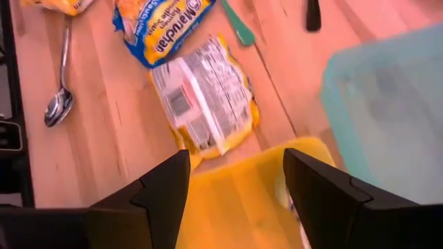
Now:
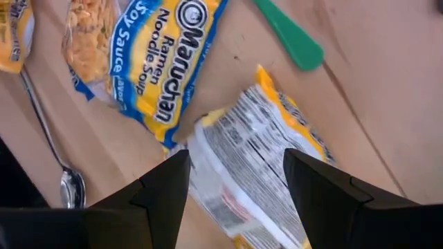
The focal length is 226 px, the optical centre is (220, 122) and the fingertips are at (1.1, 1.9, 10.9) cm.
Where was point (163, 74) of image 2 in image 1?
[168, 25]
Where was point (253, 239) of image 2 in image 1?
[192, 129]
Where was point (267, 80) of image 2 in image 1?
[223, 38]
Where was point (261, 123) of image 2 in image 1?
[215, 51]
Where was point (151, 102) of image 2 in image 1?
[155, 39]
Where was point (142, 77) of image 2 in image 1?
[155, 24]
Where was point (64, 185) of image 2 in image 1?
[56, 97]
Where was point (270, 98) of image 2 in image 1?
[222, 44]
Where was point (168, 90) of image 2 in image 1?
[167, 34]
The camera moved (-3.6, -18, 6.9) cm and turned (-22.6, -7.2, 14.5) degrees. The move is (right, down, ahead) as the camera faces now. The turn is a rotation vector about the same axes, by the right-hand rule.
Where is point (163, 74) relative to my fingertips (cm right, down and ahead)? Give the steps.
In image 1: (168, 25)
Lens distortion: small
Corrected for the turn = (168, 25) rotated by (22.6, 7.2, -14.5) degrees = (145, -84)
Disparity in y = -84 - 74 = -158 px
Pixels from centre = -84 - 122 = -206 px
Depth = (focal length * move down - pixels from centre * move ahead) / disparity = (226 * (-18) - (-206) * 6.9) / (-158) = (-4068 - (-1421.4)) / (-158) = -2646.6 / (-158) = 16.8 cm
Right of the camera = (x - centre x) * depth / focal length = (163 - 220) * 16.8 / 226 = -4.2 cm
Down from the camera = (y - centre y) * depth / focal length = (74 - 122) * 16.8 / 226 = -3.6 cm
Offset = (right, down, depth) - fingertips = (-4.2, -3.6, 16.8) - (1.1, 1.9, 10.9) = (-5.3, -5.5, 5.9) cm
If I closed now, would that point be between the fingertips? no
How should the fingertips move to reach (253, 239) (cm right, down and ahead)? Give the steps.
In image 1: (192, 129)
Lens distortion: small
Corrected for the turn = (192, 129) rotated by (22.6, 7.2, -14.5) degrees = (211, 41)
Disparity in y = 41 - 239 = -198 px
Pixels from centre = 41 - 122 = -81 px
Depth = (focal length * move down - pixels from centre * move ahead) / disparity = (226 * (-18) - (-81) * 6.9) / (-198) = (-4068 - (-558.9)) / (-198) = -3509.1 / (-198) = 17.7 cm
Right of the camera = (x - centre x) * depth / focal length = (253 - 220) * 17.7 / 226 = 2.6 cm
Down from the camera = (y - centre y) * depth / focal length = (239 - 122) * 17.7 / 226 = 9.2 cm
Offset = (right, down, depth) - fingertips = (2.6, 9.2, 17.7) - (1.1, 1.9, 10.9) = (1.5, 7.3, 6.8) cm
If I closed now, would that point be between the fingertips? no
